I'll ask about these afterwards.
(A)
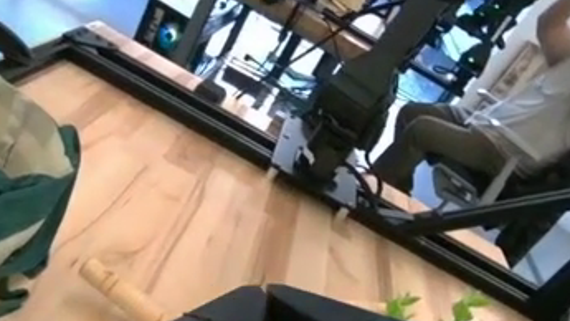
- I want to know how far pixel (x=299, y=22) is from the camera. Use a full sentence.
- From the viewpoint of this photo, pixel (x=299, y=22) is 190.1 centimeters away.
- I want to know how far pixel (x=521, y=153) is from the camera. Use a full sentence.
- Pixel (x=521, y=153) appears at a camera distance of 246.0 centimeters.
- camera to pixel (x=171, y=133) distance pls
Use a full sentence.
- The depth of pixel (x=171, y=133) is 67.4 centimeters.
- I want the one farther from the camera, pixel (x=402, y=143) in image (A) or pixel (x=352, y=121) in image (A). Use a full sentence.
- Checking pixel (x=402, y=143) in image (A) against pixel (x=352, y=121) in image (A), the farther from the camera turns out to be pixel (x=402, y=143) in image (A).
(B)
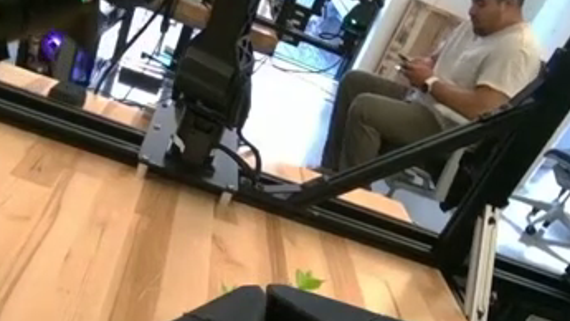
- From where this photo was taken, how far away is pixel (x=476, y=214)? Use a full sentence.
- Pixel (x=476, y=214) sits 70.7 centimeters from the camera.
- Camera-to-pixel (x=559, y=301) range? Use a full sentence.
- The distance between the camera and pixel (x=559, y=301) comes out to 77.2 centimeters.
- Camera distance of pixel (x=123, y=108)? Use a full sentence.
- Seen from the camera, pixel (x=123, y=108) lies at a depth of 78.1 centimeters.
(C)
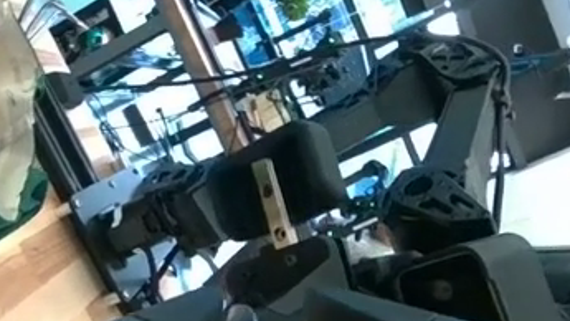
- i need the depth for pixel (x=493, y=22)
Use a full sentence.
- The distance between the lens and pixel (x=493, y=22) is 485.2 centimeters.
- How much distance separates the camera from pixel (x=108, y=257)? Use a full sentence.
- Pixel (x=108, y=257) lies at roughly 53.7 centimeters from the camera.
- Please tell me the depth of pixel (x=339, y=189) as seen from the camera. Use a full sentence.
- Relative to the camera, pixel (x=339, y=189) sits at a depth of 23.7 centimeters.
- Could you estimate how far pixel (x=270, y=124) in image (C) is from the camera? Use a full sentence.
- The camera is separated from pixel (x=270, y=124) in image (C) by 205.6 centimeters.
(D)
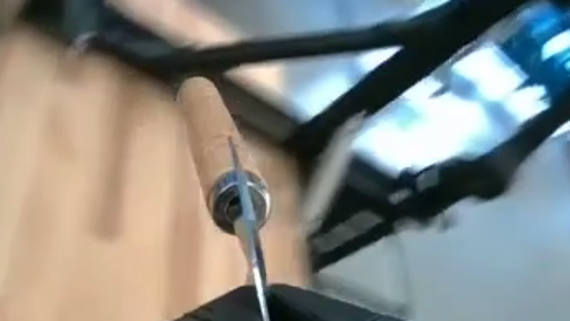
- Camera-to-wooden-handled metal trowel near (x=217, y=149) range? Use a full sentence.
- From where the picture was taken, the wooden-handled metal trowel near (x=217, y=149) is about 14.8 centimeters away.
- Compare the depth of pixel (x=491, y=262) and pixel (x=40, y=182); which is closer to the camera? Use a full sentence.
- Of pixel (x=491, y=262) and pixel (x=40, y=182), the shallower in depth is pixel (x=40, y=182).
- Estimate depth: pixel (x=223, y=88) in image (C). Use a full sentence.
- Relative to the camera, pixel (x=223, y=88) in image (C) sits at a depth of 183.1 centimeters.
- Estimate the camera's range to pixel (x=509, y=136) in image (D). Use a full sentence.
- Pixel (x=509, y=136) in image (D) sits 77.7 centimeters from the camera.
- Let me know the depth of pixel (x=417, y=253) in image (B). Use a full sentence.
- Seen from the camera, pixel (x=417, y=253) in image (B) lies at a depth of 73.2 centimeters.
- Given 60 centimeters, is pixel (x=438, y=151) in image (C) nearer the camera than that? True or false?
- true
